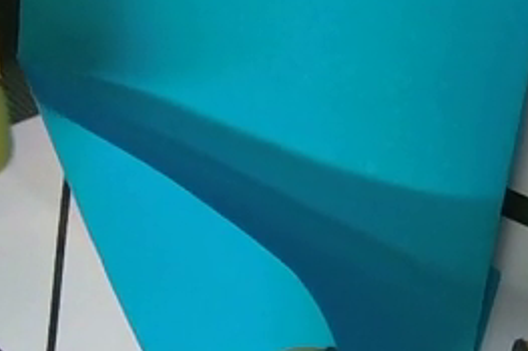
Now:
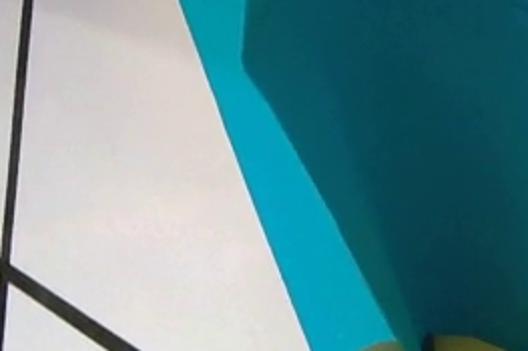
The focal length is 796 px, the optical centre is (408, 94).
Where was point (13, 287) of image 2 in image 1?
out of view
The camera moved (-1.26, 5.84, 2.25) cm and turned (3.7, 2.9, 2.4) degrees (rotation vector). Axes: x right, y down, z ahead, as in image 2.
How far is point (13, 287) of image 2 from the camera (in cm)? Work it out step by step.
Match in image 1: out of view, so can't triangulate
Depth by eye ≈ 16.5 cm
